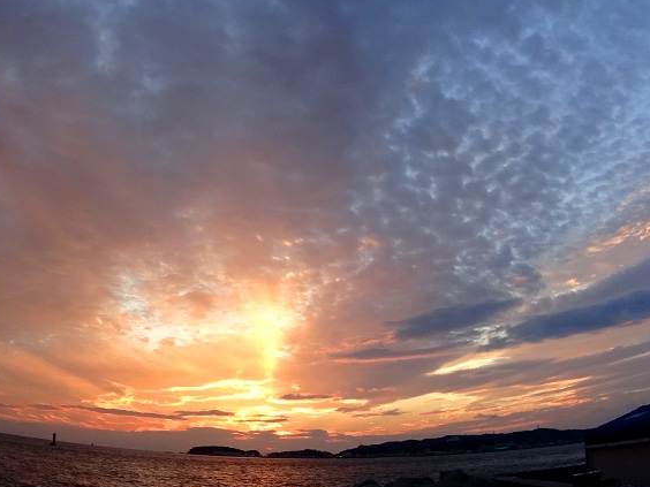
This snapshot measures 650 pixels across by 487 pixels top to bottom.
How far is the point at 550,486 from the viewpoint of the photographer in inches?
894

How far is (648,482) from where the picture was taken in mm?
23114

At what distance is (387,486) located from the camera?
33015mm

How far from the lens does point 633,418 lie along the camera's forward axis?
28.4 m
